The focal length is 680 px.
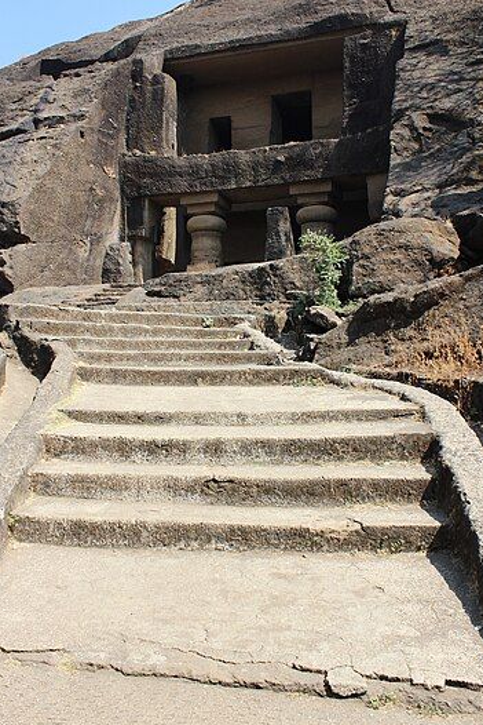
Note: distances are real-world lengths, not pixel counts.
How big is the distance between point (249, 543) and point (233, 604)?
1.72 feet

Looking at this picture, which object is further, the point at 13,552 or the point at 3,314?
the point at 3,314

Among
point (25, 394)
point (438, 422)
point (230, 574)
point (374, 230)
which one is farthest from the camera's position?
point (374, 230)

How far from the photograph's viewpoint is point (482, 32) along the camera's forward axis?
11.3m

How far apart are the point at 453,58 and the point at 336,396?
897 cm

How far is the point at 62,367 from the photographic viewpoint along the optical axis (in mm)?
5367

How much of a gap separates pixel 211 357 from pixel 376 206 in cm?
707

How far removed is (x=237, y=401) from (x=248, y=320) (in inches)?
126

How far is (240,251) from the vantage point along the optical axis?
16517 mm

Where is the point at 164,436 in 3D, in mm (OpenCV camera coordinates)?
(-455, 434, 4016)

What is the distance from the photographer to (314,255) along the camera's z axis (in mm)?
8383

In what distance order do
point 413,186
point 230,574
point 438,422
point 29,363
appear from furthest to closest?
point 413,186 → point 29,363 → point 438,422 → point 230,574

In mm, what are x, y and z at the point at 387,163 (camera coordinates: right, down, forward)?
(2598, -3543, 12008)

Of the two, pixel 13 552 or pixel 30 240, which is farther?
pixel 30 240

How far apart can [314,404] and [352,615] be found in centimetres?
216

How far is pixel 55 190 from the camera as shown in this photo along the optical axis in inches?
476

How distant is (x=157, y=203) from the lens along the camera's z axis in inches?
561

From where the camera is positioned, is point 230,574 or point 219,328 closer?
point 230,574

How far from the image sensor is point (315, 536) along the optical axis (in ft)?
10.2

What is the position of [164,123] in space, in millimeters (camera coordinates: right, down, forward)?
(-1611, -4990, 14071)

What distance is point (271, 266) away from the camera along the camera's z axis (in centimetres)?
896

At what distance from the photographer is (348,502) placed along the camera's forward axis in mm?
3412

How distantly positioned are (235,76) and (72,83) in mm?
3701
